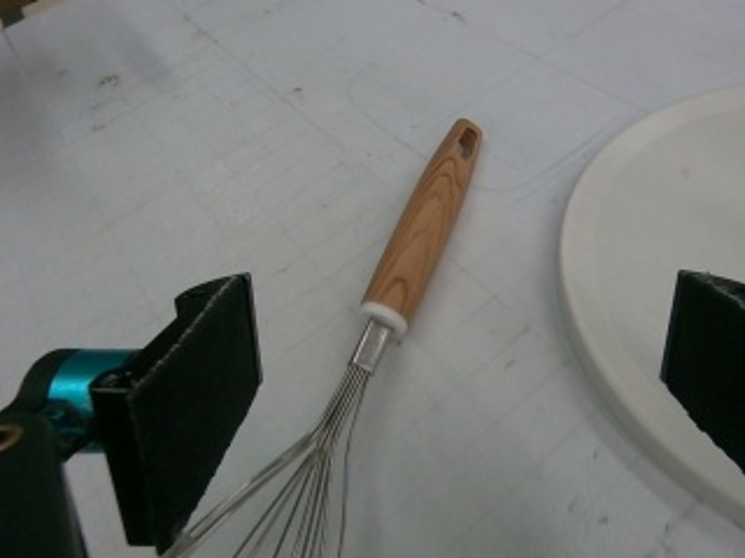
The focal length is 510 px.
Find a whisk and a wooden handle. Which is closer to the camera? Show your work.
Whisk: pixel (292, 521), depth ≈ 17.1 cm
Wooden handle: pixel (394, 291), depth ≈ 19.4 cm
Depths: 17.1 < 19.4
Closer to the camera: whisk
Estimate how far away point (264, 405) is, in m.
0.197
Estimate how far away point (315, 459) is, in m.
0.182
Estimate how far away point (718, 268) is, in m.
0.181
